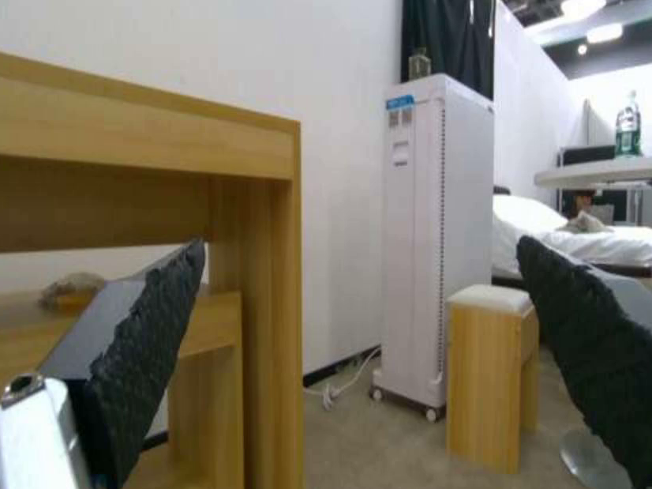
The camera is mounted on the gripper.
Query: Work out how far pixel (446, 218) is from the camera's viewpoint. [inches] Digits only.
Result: 56.2
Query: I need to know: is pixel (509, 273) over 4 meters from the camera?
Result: No
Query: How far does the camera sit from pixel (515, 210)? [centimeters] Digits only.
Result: 252.1
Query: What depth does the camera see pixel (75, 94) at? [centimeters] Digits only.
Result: 55.7
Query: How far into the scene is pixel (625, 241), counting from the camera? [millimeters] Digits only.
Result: 1939
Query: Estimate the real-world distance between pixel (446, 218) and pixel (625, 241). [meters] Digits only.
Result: 1.225
